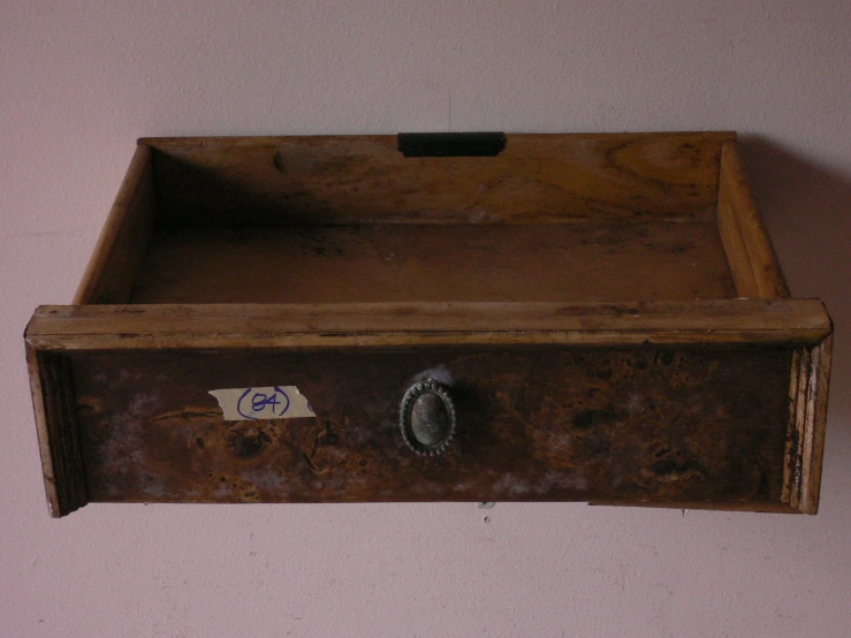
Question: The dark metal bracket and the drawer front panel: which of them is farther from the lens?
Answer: It's the dark metal bracket.

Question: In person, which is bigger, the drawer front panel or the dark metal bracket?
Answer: The drawer front panel is physically larger.

